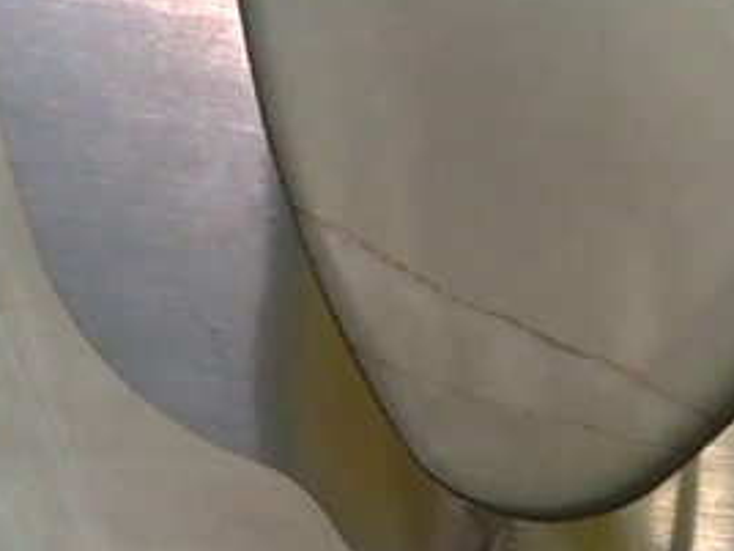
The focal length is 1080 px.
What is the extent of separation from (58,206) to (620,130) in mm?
43

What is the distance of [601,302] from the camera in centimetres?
8.3

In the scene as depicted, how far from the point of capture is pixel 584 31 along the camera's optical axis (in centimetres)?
7.3

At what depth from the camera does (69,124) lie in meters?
0.08

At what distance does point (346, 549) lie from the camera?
9.9 centimetres

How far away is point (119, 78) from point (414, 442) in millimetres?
38

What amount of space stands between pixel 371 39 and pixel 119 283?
0.03m

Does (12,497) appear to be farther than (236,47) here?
Yes

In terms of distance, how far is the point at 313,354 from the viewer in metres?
0.09

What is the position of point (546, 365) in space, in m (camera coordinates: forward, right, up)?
(0.086, 0.015, -0.007)

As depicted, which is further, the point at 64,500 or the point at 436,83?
the point at 64,500

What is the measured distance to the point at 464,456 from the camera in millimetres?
92

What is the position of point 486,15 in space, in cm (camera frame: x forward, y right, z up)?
(7.3, 0.8, 1.8)

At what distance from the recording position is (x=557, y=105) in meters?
0.07

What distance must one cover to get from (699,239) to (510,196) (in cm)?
1.5

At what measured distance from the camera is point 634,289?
82 millimetres

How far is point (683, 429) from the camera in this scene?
8.8 cm

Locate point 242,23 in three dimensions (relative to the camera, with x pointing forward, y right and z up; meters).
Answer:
(0.075, -0.008, 0.017)

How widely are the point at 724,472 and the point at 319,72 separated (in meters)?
0.05

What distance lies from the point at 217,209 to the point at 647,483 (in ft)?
0.14

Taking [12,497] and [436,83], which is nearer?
[436,83]
